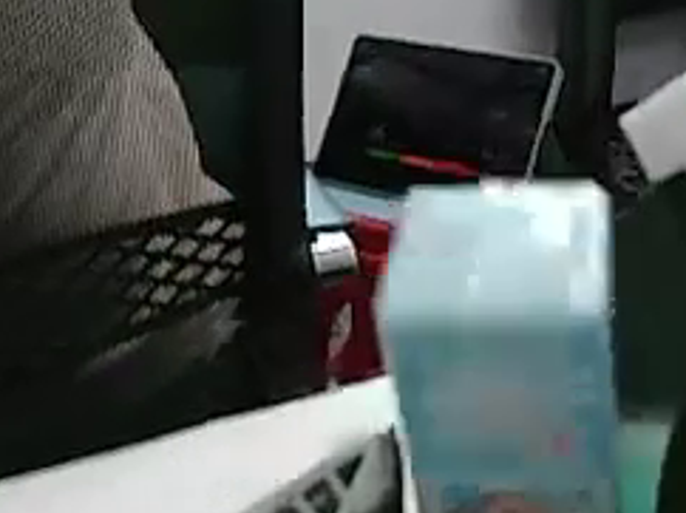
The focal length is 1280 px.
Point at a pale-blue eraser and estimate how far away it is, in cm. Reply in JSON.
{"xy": [494, 304], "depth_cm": 10.7}
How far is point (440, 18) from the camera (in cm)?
245.9
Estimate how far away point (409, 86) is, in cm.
139.8
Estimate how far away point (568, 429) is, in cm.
11.2
